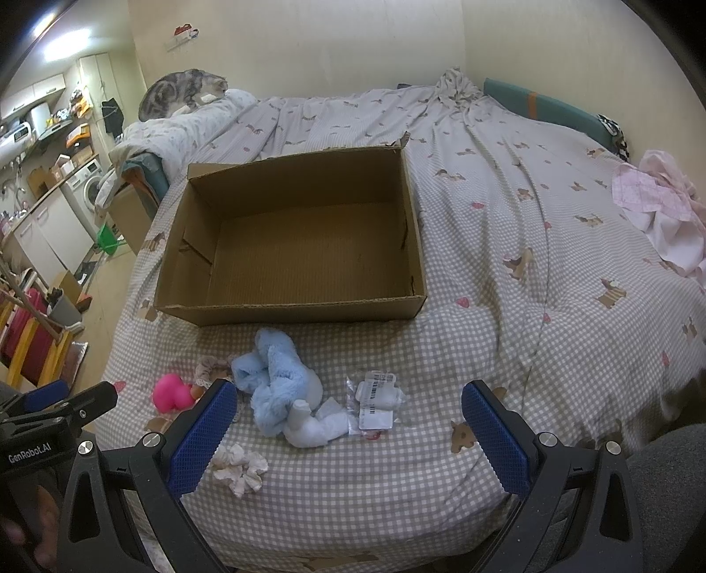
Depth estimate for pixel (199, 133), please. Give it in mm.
Looks like 659 millimeters.
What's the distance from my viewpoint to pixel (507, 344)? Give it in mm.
I'd estimate 238 millimeters.
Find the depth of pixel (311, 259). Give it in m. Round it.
Depth: 0.35 meters.
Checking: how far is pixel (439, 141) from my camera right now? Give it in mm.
Its depth is about 638 millimeters.
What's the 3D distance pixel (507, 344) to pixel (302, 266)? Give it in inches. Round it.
About 10 inches, straight-line.
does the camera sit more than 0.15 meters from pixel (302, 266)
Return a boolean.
True
